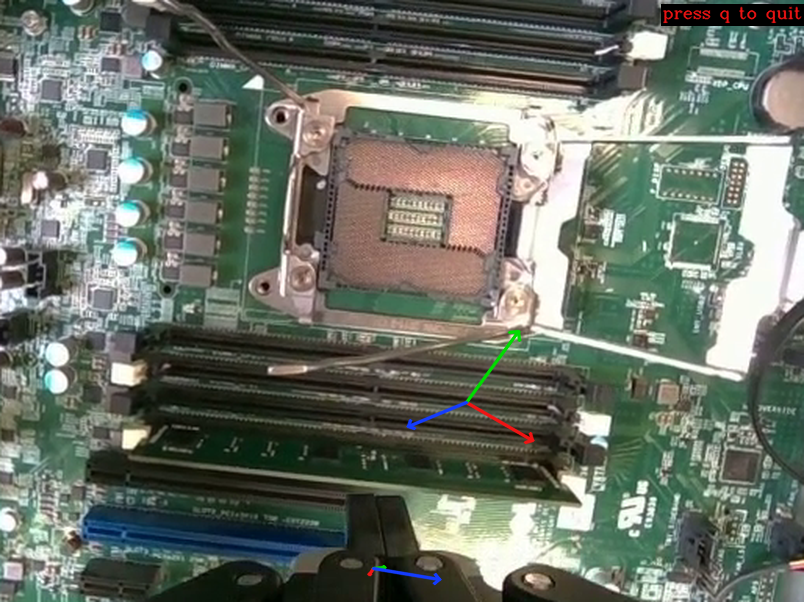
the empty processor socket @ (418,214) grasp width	0.06 m
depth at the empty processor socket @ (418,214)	0.20 m
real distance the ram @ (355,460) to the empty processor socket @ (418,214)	0.08 m
